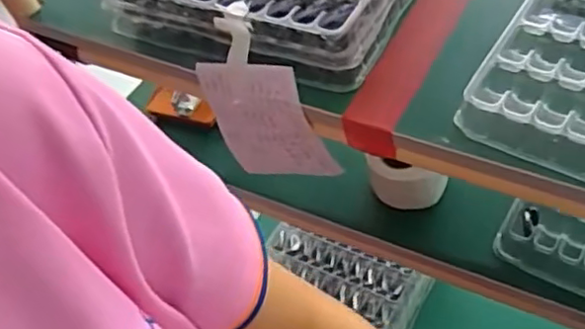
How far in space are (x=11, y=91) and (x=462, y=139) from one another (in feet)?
1.023

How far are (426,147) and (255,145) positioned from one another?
0.585ft

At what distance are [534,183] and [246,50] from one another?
253 millimetres

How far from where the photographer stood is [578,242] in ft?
1.776

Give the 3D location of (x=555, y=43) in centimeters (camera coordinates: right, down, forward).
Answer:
(20.9, -9.6, 45.8)

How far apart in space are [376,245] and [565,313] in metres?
0.193

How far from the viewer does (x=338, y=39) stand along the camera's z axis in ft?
1.579

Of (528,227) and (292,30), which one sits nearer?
(292,30)

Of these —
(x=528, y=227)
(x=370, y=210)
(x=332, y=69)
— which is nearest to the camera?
(x=332, y=69)

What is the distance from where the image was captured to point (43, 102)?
223 millimetres

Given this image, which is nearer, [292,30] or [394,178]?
[292,30]

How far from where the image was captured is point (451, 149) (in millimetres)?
441

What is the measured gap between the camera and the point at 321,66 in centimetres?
49.0

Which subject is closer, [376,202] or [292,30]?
[292,30]

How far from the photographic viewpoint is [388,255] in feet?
2.035

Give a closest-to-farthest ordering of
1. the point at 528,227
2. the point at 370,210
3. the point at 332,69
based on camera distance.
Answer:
1. the point at 332,69
2. the point at 528,227
3. the point at 370,210

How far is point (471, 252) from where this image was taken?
591 millimetres

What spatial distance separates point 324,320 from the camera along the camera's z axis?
1.273 feet

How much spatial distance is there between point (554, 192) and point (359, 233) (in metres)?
0.250

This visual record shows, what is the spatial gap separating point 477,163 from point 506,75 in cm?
7.5

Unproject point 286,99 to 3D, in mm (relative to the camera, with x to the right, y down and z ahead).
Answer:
(-3, -53, 505)

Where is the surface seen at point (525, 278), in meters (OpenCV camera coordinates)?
(0.219, 0.107, 0.554)

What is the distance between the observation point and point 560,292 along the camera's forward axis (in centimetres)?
53.8
